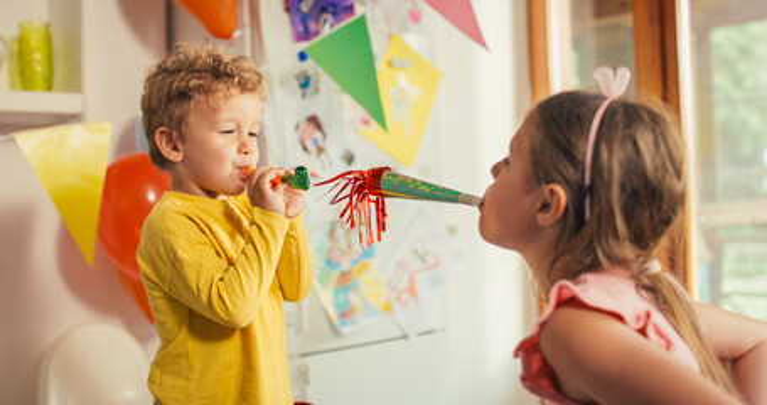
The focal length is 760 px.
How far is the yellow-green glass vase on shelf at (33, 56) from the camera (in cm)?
193.0
